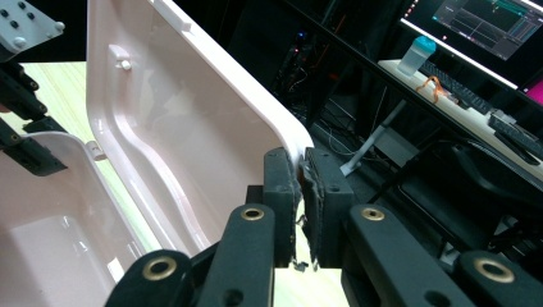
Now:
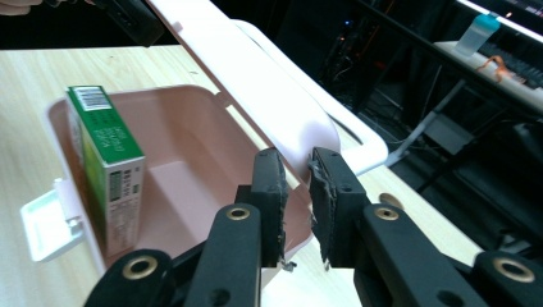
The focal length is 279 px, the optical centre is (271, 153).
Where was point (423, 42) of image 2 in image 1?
[367, 61]
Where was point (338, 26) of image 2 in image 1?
[291, 38]
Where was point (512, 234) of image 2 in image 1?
[451, 243]
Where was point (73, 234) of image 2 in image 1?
out of view
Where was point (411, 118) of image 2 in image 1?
[363, 129]
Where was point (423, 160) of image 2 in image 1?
[374, 171]
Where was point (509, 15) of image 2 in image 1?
[444, 39]
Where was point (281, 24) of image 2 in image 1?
[232, 34]
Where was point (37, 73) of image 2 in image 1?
out of view
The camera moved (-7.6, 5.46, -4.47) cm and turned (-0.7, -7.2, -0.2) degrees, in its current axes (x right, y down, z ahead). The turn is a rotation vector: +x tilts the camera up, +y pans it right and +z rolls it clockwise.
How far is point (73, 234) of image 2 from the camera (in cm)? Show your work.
In image 1: out of view, so can't triangulate
Estimated depth ≈ 18.2 cm
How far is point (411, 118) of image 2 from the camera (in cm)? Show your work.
In image 1: (363, 129)
Lens distortion: small
With the camera's turn undone = (363, 129) rotated by (0.7, 7.2, 0.2) degrees = (404, 125)
Disparity in x = 404 - 411 = -7 px, too small to triangulate
Estimated depth ≈ 199.7 cm
